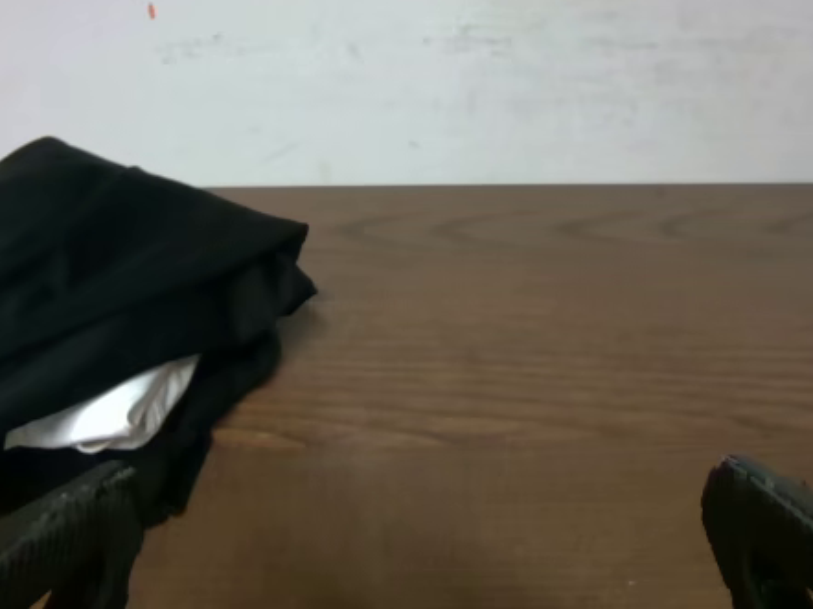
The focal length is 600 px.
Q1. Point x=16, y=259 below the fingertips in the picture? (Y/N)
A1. N

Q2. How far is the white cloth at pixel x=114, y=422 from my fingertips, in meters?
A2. 0.196 m

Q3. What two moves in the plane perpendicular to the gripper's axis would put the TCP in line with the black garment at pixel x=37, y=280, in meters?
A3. 0.180 m left and 0.048 m down

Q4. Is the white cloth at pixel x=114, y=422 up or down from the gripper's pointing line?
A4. down

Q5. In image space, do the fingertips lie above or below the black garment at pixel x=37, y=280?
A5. below

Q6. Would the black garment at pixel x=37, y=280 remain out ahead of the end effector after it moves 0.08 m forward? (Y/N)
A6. Y

